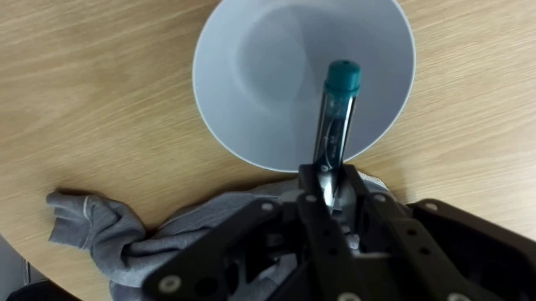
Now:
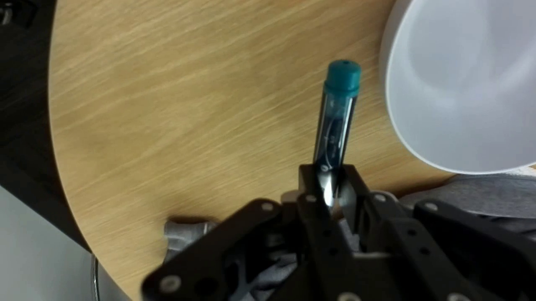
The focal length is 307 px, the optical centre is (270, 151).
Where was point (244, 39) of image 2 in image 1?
[107, 42]
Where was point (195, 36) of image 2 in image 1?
[62, 35]
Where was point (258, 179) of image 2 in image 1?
[134, 161]
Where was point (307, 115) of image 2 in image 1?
[170, 111]
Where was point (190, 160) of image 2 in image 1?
[71, 140]
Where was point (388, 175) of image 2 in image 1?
[247, 168]
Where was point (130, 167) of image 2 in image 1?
[14, 140]
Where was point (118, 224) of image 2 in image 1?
[7, 191]
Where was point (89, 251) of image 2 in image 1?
hidden
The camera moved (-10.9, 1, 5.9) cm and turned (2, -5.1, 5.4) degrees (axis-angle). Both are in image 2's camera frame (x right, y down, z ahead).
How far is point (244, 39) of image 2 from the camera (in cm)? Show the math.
Same point in image 1: (107, 42)
Lens distortion: small
With the camera's turn undone = (107, 42) rotated by (-2, 5.1, -5.4) degrees = (134, 72)
Shift in x = 134 - 244 = -110 px
Pixels from centre = 134 - 270 = -136 px
Depth = (focal length * move right - pixels from centre * move ahead) / shift = (307 * (-10.9) - (-136) * 5.9) / (-110) = (-3346.3 - (-802.4)) / (-110) = -2543.9 / (-110) = 23.1 cm
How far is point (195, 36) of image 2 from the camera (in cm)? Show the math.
Same point in image 1: (62, 35)
Lens distortion: small
With the camera's turn undone = (62, 35) rotated by (-2, 5.1, -5.4) degrees = (93, 70)
Shift in x = 93 - 195 = -102 px
Pixels from centre = 93 - 270 = -177 px
Depth = (focal length * move right - pixels from centre * move ahead) / shift = (307 * (-10.9) - (-177) * 5.9) / (-102) = (-3346.3 - (-1044.3)) / (-102) = -2302 / (-102) = 22.6 cm
